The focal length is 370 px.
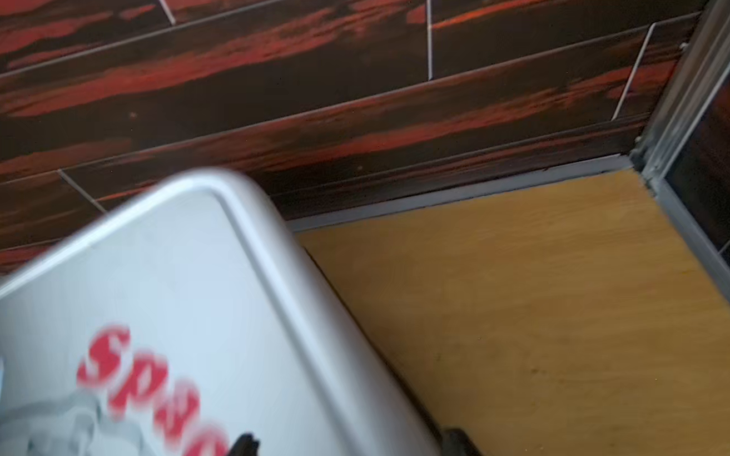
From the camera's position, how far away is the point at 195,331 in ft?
0.556

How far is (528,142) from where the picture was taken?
19.20 inches

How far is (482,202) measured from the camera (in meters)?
0.496

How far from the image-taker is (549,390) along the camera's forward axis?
14.18 inches

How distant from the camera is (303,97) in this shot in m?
0.395

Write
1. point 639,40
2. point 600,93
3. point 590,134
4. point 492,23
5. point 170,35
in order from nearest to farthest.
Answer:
point 170,35, point 492,23, point 639,40, point 600,93, point 590,134

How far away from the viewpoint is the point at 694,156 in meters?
0.466

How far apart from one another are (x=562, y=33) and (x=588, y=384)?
0.313 meters

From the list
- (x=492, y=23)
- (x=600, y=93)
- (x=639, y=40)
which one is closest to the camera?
(x=492, y=23)

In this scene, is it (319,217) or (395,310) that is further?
(319,217)

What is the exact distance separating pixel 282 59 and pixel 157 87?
0.130 metres

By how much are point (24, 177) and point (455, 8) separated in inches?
20.23

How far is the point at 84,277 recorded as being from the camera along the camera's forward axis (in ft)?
0.624

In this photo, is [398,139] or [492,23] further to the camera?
[398,139]

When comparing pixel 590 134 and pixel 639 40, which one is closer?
pixel 639 40

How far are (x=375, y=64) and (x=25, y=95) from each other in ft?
1.154

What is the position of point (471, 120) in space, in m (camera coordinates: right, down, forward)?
(0.121, -0.116, 0.449)

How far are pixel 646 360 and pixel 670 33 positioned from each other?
302 millimetres

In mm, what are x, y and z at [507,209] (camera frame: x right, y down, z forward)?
(176, -21, 484)

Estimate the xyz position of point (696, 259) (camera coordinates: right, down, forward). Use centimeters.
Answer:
(34.4, 3.2, 41.7)

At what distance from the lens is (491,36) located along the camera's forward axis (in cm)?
37.6

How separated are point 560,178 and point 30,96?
60.7 centimetres

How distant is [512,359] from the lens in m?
0.380
